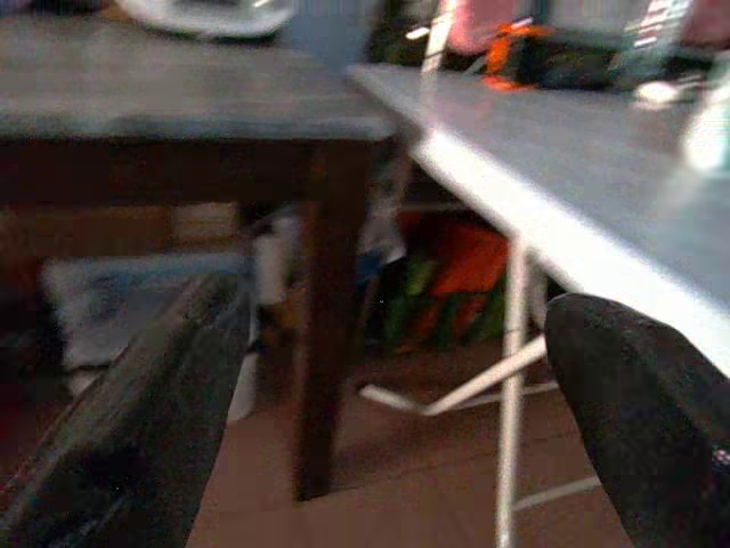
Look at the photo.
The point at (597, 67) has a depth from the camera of 80.7 centimeters.
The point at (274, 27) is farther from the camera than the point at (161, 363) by 65.7 centimeters.
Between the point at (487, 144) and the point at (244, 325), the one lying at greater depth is the point at (487, 144).
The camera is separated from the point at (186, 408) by 6.9 centimeters.
